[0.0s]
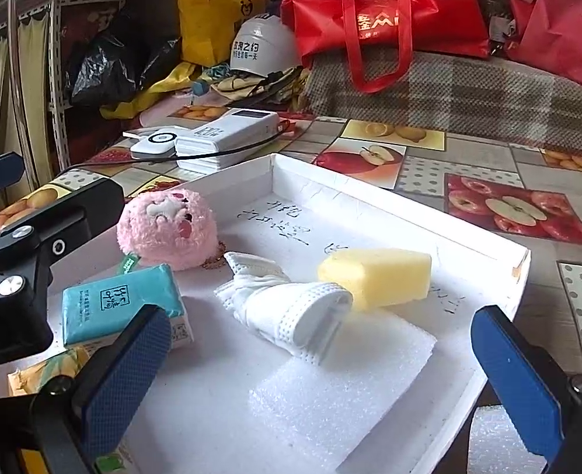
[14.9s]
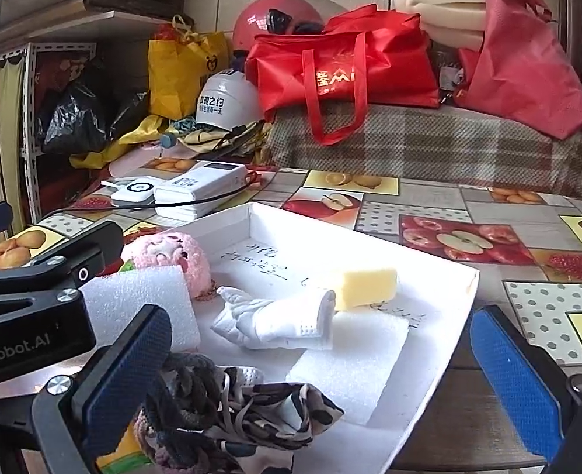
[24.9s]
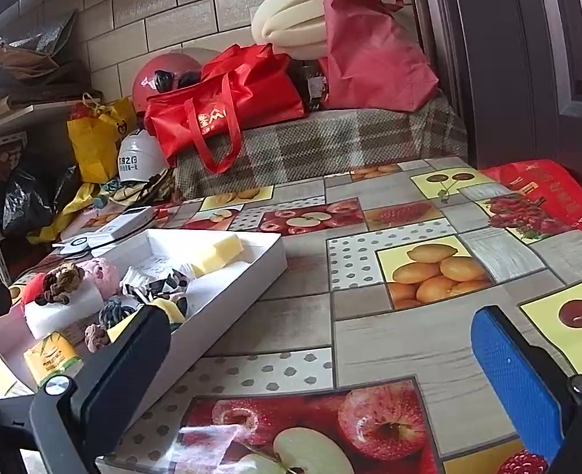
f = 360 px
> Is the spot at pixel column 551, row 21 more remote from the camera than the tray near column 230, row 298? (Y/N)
Y
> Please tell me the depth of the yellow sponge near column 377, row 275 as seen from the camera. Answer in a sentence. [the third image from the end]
The range from the camera to the yellow sponge near column 377, row 275 is 19.2cm.
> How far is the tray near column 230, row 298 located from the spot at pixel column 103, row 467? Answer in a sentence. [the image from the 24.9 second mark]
The spot at pixel column 103, row 467 lies at a distance from the tray near column 230, row 298 of about 19.3cm.
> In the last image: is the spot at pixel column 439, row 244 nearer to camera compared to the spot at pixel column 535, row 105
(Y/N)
Y
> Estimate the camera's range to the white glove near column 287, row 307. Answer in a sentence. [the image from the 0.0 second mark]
From where the picture was taken, the white glove near column 287, row 307 is about 16.5cm away.
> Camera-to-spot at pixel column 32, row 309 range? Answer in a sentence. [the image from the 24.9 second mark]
The distance between the lens and the spot at pixel column 32, row 309 is 30.2cm.
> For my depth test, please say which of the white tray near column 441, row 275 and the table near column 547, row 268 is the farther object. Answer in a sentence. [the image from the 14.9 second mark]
In terms of distance to the camera, between the white tray near column 441, row 275 and the table near column 547, row 268 the larger belongs to the table.
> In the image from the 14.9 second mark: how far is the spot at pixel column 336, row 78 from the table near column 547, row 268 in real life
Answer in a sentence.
The distance of the table near column 547, row 268 from the spot at pixel column 336, row 78 is about 53.1cm.
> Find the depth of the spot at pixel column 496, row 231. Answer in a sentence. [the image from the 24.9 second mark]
The spot at pixel column 496, row 231 appears at a camera distance of 38.1cm.
